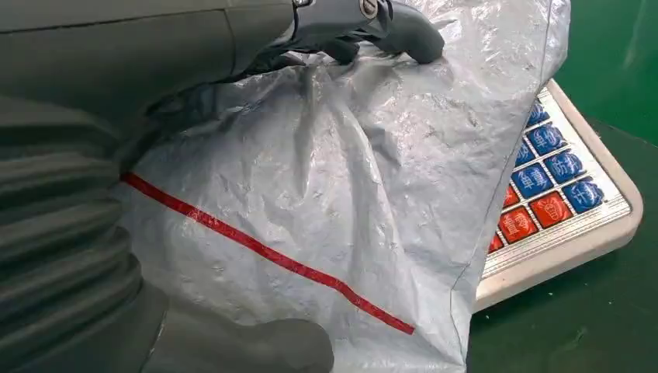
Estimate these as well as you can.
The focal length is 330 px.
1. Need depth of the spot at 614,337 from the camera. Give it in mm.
146
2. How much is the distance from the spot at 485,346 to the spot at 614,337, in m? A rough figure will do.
0.06
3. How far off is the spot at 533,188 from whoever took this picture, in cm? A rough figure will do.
15
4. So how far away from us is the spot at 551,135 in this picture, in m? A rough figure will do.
0.16
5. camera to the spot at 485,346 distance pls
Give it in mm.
150
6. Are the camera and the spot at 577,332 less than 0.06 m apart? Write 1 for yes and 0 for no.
0
